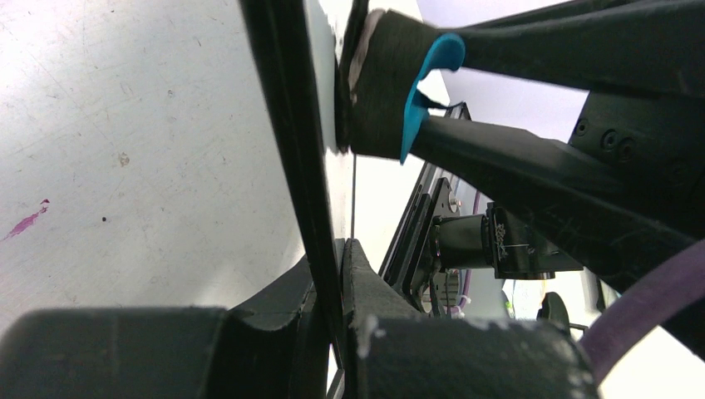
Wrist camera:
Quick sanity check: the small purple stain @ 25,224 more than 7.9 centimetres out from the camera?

yes

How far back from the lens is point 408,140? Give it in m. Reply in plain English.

In camera coordinates, point 408,140 has a depth of 0.089 metres.

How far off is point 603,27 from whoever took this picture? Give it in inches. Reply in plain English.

The depth of point 603,27 is 2.9 inches.

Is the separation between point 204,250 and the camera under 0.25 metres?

yes

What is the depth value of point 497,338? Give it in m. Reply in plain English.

The range from the camera to point 497,338 is 0.031 metres.

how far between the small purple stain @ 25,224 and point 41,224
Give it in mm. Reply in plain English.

The segment joining the small purple stain @ 25,224 and point 41,224 has a length of 5 millimetres.

